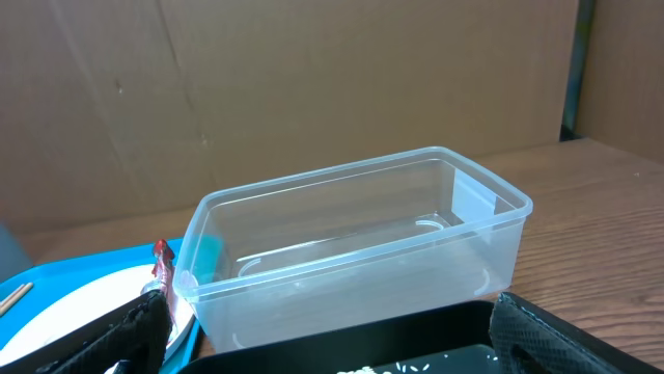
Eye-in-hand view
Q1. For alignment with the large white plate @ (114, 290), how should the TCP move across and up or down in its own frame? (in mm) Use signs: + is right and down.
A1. [-263, 214]

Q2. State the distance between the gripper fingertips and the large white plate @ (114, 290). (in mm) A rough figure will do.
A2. 417

